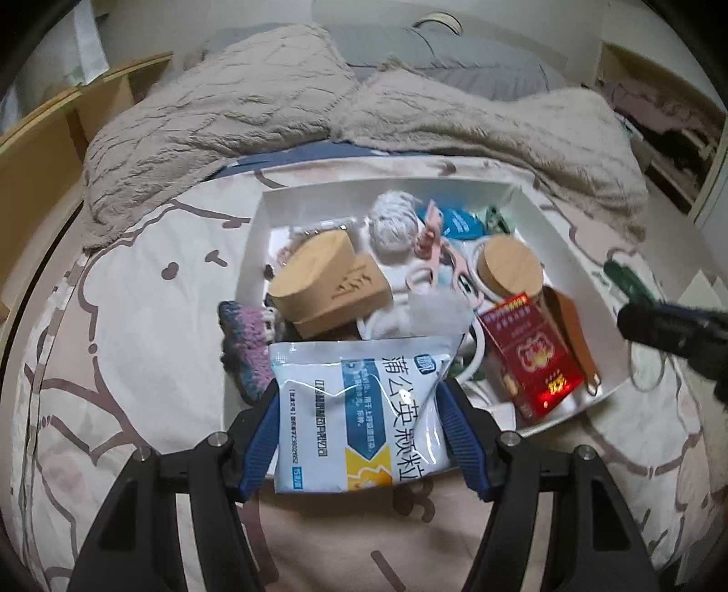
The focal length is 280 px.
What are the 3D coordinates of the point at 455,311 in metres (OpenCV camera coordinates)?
(0.063, 0.000, 0.181)

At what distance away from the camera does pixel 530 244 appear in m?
0.29

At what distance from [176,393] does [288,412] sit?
144 millimetres

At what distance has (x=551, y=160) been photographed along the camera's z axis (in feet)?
1.10

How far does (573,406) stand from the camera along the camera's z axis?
0.18 m

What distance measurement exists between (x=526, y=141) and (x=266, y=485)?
0.56m

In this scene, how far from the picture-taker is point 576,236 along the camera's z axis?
1.028ft

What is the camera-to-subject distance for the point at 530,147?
1.121 feet

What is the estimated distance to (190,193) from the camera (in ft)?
1.11

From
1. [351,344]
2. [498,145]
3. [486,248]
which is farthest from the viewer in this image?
[498,145]

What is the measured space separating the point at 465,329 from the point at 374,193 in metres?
0.19

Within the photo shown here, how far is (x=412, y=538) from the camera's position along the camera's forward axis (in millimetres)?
135

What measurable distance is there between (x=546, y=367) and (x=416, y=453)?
12.9 cm

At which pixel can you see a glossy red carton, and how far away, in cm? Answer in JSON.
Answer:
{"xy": [528, 355], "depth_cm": 16.9}

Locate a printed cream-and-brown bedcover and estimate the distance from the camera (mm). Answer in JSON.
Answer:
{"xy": [136, 318], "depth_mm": 212}

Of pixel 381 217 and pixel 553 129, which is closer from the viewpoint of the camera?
pixel 381 217

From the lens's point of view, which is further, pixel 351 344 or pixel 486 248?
pixel 486 248

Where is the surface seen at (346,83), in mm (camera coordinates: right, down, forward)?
(-34, -521, 480)

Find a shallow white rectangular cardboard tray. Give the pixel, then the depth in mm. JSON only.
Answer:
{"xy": [255, 237], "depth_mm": 243}

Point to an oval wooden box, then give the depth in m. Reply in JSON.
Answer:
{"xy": [332, 282], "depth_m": 0.202}

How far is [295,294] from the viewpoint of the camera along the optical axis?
0.18 meters
